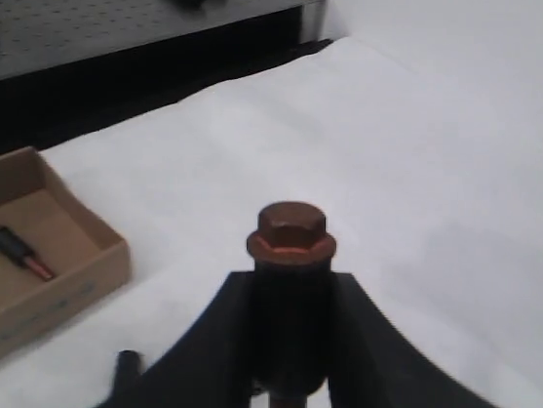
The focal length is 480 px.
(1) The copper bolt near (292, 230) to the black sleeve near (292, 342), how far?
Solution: 0.026 m.
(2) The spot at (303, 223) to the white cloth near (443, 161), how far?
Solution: 0.526 m.
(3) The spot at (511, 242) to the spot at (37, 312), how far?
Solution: 0.452 m.
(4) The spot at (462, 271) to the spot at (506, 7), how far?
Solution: 0.364 m.
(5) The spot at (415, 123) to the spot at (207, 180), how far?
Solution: 0.295 m.
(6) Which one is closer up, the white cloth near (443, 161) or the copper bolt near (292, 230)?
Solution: The copper bolt.
